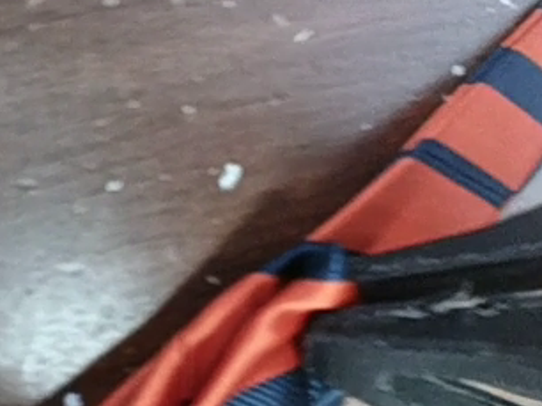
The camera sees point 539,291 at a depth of 100mm.
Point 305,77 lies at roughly 121mm from the camera.
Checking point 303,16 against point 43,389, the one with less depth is point 43,389.
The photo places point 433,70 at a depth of 151mm.
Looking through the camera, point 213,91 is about 107mm away.
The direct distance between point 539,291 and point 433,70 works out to 72mm.
